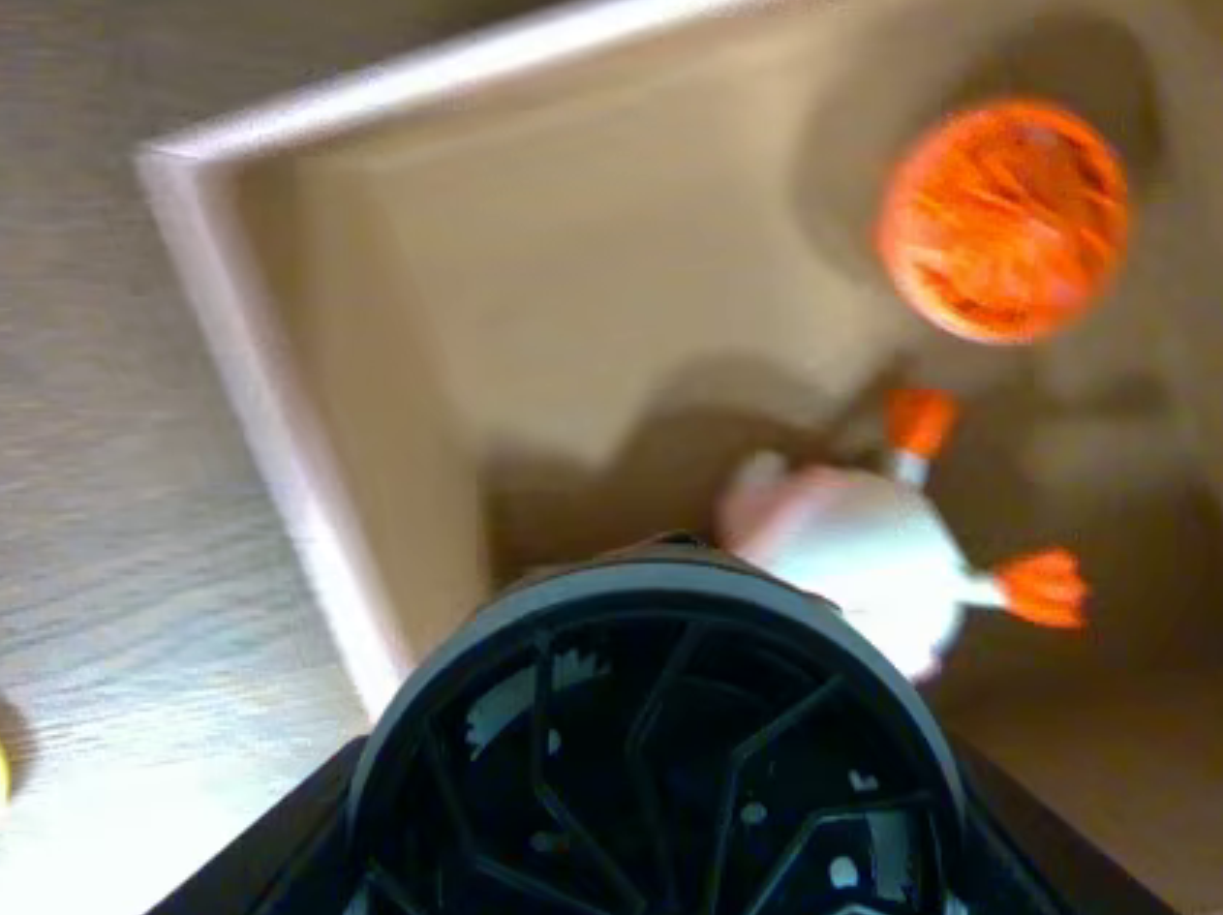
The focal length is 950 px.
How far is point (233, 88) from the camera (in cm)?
21.5
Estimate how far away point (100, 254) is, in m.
0.23
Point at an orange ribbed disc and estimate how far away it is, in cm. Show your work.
Position in the image: (1000, 233)
Endpoints: (920, 308), (1094, 134)
Size in pixels = √((1094 - 920)² + (308 - 134)²) = 246 px
Actual size ≈ 5.1 cm
Distance = focal length · actual size / size in pixels = 950 · 5.1 / 246 = 19.7 cm
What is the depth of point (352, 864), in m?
0.08
